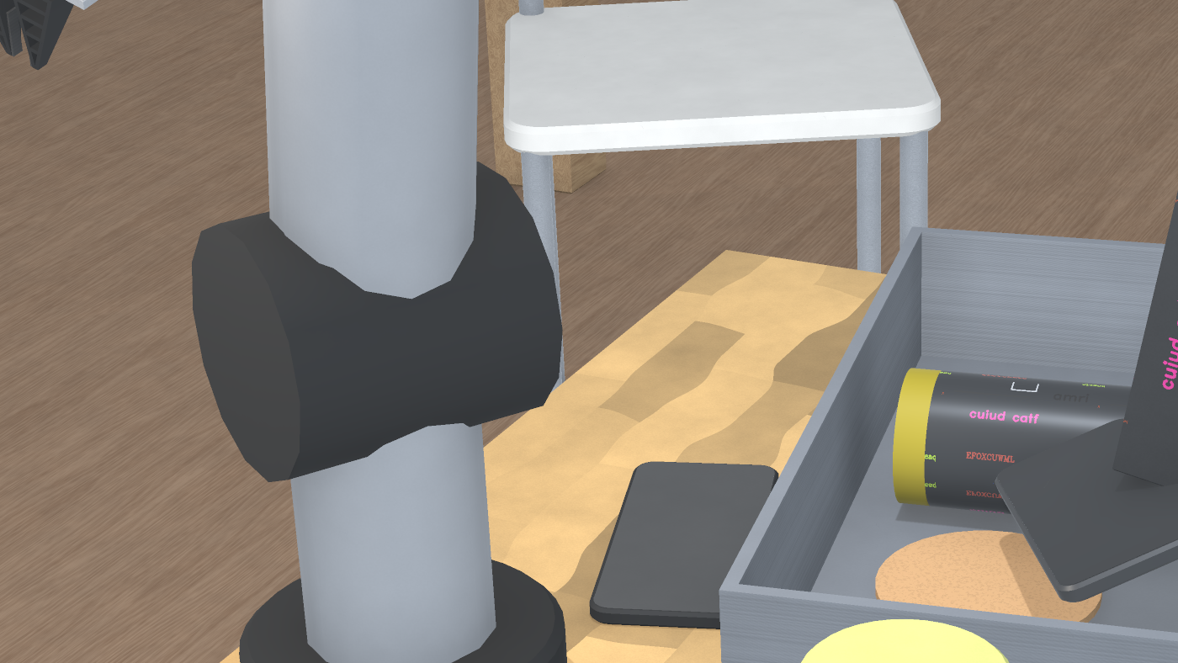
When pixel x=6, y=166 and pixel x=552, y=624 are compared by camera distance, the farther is pixel x=6, y=166.
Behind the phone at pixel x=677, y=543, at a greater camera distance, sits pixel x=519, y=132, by 1.4 m.
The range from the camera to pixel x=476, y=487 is 1.1 m.
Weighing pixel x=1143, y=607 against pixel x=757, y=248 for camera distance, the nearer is pixel x=1143, y=607.
